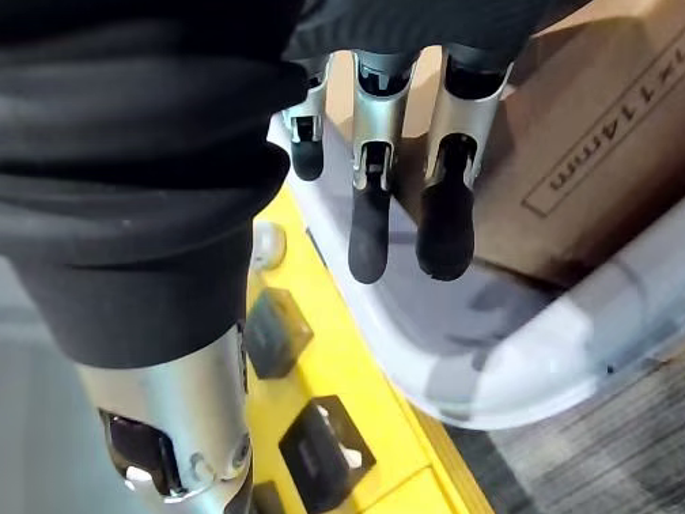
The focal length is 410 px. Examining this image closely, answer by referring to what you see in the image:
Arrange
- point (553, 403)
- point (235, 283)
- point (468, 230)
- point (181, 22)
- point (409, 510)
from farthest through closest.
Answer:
point (409, 510)
point (553, 403)
point (468, 230)
point (235, 283)
point (181, 22)

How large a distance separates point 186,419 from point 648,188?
179 mm

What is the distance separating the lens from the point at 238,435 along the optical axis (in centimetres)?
8.2

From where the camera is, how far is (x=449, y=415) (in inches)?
6.77

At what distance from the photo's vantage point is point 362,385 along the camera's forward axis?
55.6cm

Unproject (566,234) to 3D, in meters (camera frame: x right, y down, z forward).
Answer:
(0.091, -0.009, 0.174)

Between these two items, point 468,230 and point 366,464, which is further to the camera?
point 366,464

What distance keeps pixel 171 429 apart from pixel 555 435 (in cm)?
64.6

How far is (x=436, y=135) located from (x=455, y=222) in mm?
26

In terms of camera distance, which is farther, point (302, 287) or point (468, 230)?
point (302, 287)

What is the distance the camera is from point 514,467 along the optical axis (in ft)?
2.021

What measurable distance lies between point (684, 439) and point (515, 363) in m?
0.510

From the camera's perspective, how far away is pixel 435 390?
6.79 inches

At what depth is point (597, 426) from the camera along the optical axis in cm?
55.7

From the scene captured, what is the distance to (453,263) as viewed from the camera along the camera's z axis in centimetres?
12.1

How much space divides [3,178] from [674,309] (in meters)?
0.162

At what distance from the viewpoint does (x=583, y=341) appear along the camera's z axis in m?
0.138

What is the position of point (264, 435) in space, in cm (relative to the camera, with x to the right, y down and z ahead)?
(-12.8, 29.3, 67.6)

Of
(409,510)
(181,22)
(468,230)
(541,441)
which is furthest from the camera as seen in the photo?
(541,441)

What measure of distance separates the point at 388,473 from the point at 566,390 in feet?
1.398

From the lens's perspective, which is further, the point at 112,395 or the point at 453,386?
the point at 453,386

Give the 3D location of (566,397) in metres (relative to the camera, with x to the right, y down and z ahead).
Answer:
(0.076, 0.048, 0.146)

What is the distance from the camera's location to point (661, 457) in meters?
0.507
